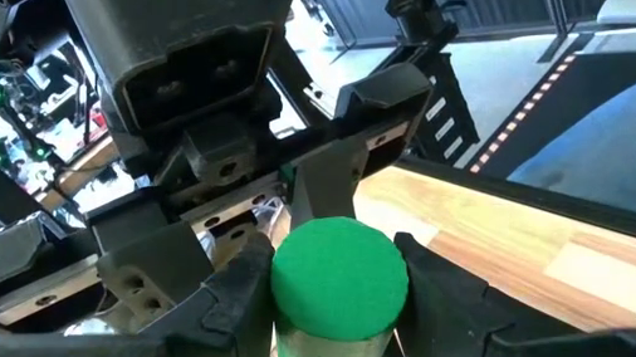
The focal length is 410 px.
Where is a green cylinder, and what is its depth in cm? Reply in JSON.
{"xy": [339, 274], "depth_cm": 8.6}
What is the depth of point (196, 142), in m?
0.13
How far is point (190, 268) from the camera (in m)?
0.12
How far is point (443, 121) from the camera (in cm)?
65.3
